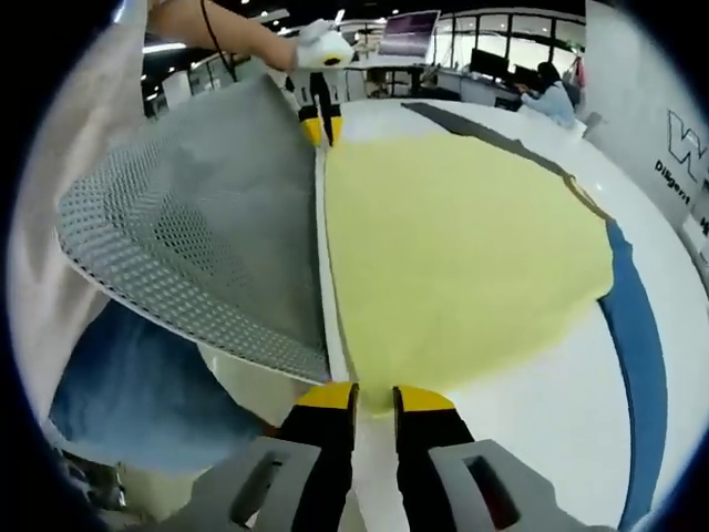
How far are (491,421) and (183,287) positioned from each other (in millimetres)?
178

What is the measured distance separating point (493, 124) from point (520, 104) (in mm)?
1939

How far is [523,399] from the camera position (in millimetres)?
114

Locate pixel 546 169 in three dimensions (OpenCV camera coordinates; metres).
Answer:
(0.319, -0.193, 0.293)

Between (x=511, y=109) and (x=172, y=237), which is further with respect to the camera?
(x=511, y=109)

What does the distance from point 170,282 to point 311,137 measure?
30.4cm

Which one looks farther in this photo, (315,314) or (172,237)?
(315,314)

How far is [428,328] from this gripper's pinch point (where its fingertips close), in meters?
0.043

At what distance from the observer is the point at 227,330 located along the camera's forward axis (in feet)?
0.298

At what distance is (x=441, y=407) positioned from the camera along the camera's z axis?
0.264 feet

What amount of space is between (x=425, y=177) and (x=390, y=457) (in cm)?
27.8

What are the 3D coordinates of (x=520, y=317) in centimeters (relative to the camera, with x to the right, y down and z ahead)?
(11.5, 3.0, 14.8)

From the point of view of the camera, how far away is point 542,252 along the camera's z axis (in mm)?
183

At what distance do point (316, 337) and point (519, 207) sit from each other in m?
0.254

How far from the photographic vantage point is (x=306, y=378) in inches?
5.07

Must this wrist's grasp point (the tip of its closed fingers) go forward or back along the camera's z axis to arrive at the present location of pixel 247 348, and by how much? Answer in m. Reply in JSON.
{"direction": "back", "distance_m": 0.030}

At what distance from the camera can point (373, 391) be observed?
0.421 feet

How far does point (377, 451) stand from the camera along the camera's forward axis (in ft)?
0.349

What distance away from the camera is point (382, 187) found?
250 mm

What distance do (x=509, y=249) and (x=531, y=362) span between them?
0.105 meters

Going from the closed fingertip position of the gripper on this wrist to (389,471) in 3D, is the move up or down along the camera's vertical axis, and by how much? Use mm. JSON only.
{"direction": "down", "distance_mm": 54}

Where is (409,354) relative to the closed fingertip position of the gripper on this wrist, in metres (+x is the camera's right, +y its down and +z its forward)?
(0.015, -0.007, 0.013)

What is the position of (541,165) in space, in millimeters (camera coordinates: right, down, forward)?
(311, -200, 299)

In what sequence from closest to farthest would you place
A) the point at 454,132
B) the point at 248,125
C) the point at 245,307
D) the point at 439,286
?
1. the point at 245,307
2. the point at 439,286
3. the point at 248,125
4. the point at 454,132

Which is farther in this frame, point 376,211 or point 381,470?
point 376,211

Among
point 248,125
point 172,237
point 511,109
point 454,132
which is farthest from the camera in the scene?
point 511,109

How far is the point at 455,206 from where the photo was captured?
0.738 ft
